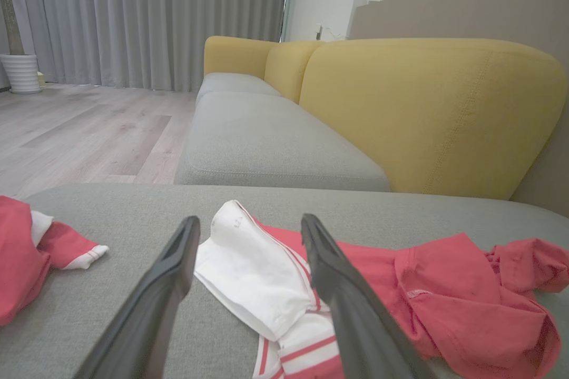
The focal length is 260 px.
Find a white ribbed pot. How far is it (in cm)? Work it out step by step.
Position in the image: (20, 65)
Endpoints: (7, 75), (36, 70)
Apparent span = √((36 − 7)² + (75 − 70)²) = 29 px
Physical span ≈ 27.7 cm
Distance from the camera = focal length × physical span ÷ apparent span = 260 × 27.7 ÷ 29 = 248.3 cm
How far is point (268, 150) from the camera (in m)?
0.671
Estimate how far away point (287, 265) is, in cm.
24.0
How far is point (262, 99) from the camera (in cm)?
128.2
